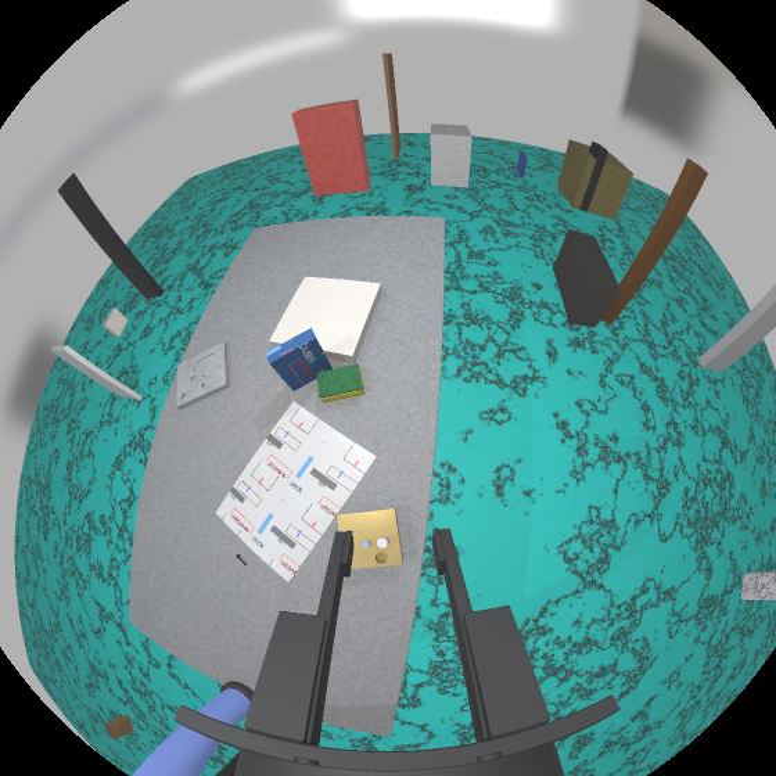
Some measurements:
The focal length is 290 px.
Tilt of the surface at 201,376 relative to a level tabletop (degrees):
2
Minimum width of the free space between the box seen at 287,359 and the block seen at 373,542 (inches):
10.7
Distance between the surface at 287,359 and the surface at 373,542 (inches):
13.7
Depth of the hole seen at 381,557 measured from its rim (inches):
0.6
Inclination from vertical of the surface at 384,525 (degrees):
90
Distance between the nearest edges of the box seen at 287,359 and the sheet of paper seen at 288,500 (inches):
0.9
